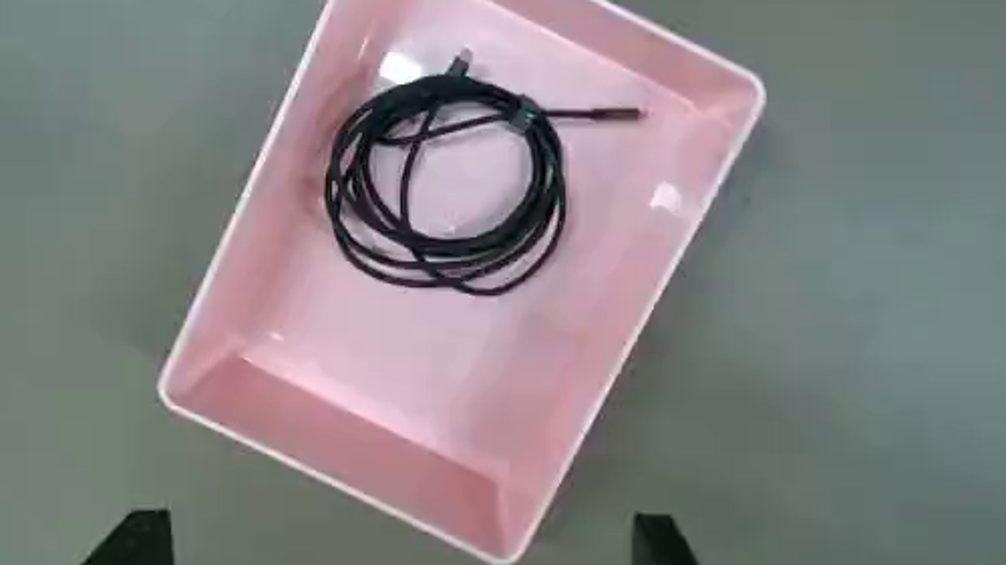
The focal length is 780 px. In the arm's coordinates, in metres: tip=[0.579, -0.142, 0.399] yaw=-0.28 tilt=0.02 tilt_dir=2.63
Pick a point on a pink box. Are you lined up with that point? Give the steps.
Pink box: at (447, 407)
Going straight down, the gripper lands at: (456, 276)
Offset right in the image ≈ -0.006 m
Offset up in the image ≈ -0.096 m
Image right, in the arm's axes = (cos(yaw), sin(yaw)) = (cos(-0.28), sin(-0.28)) = (0.961, -0.276)
Image up, in the arm's axes = (-sin(yaw), cos(yaw)) = (0.276, 0.961)
Move = offset right × image right + offset up × image up = -0.006 × (0.961, -0.276) + (-0.096) × (0.276, 0.961) = (-0.032, -0.091) m
Goal = tip + move = (0.579, -0.142) + (-0.032, -0.091) = (0.547, -0.233) m
Distance to move = √((-0.032)² + (-0.091)²) = 0.096 m
Lined up (within 0.02 m)? 0.096 ≥ 0.02, so no
